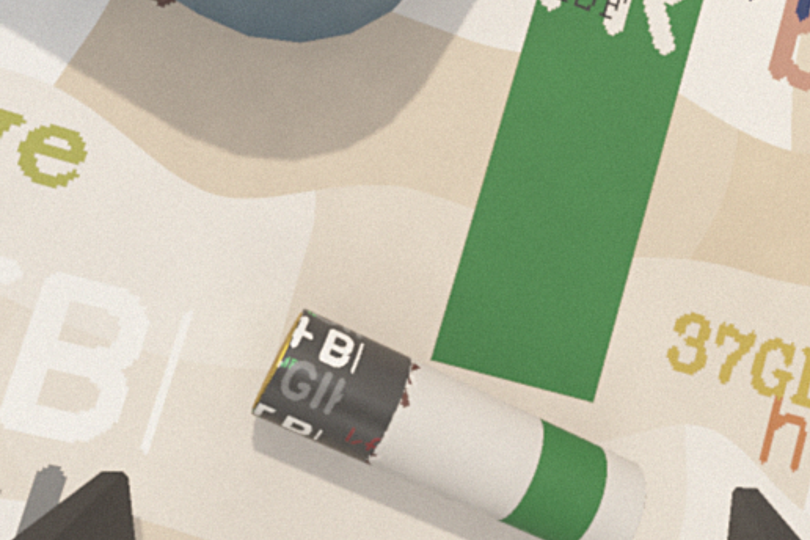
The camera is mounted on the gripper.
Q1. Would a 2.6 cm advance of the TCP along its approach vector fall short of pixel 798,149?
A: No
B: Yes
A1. B

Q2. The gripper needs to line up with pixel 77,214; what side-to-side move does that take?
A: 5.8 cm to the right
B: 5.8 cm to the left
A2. B

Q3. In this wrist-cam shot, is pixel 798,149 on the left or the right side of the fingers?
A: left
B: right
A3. B

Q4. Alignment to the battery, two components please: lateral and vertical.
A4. 0.3 cm to the right, 0.9 cm up

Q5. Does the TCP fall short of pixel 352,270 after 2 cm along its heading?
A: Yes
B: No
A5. A

